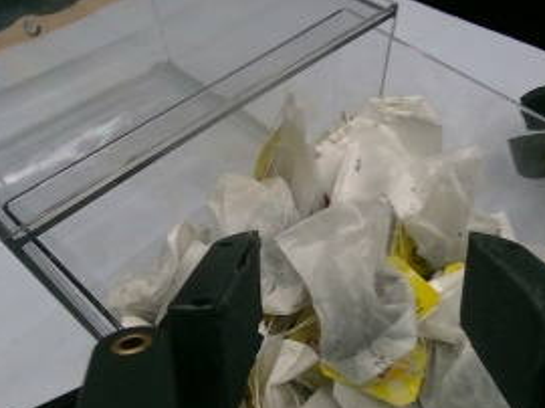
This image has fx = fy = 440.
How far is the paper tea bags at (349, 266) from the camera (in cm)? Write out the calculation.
Physical size: about 5.3 cm
Edge pixels: (328, 210), (389, 367)
Size in pixels = sqrt((389 - 328)^2 + (367 - 210)^2) = 168 px
Distance = focal length * physical size / size in pixels = 440 * 5.3 / 168 = 13.9 cm
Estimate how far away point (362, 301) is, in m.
0.136
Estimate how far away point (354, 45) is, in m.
0.180
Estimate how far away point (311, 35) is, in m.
0.161
